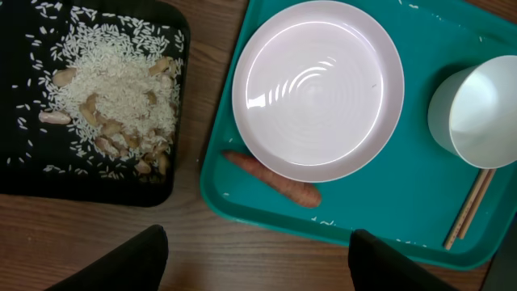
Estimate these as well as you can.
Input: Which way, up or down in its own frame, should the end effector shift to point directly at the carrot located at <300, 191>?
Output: down
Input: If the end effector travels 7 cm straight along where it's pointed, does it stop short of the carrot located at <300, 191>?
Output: yes
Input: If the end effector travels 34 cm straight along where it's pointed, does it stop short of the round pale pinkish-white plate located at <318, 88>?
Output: no
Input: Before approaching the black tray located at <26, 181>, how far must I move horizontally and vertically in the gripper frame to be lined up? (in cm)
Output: left by 23.7 cm / down by 7.6 cm
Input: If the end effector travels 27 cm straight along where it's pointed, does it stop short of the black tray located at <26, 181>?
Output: no
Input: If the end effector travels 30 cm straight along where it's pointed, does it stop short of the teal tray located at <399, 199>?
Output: no
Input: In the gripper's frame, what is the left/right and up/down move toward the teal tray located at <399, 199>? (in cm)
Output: right by 18.0 cm / down by 13.6 cm
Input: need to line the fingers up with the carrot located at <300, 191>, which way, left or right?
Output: right
